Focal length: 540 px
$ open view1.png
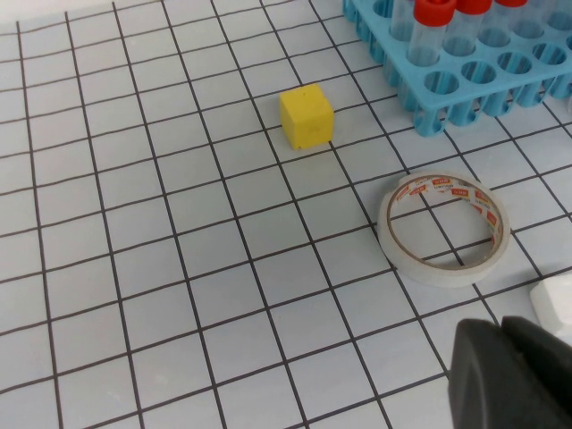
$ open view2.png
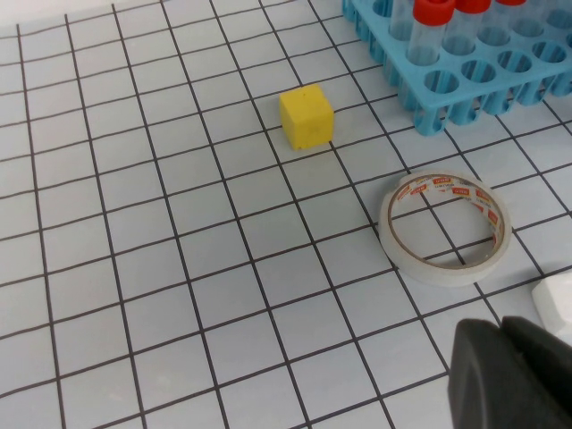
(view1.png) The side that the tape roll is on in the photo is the right.
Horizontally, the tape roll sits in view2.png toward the right.
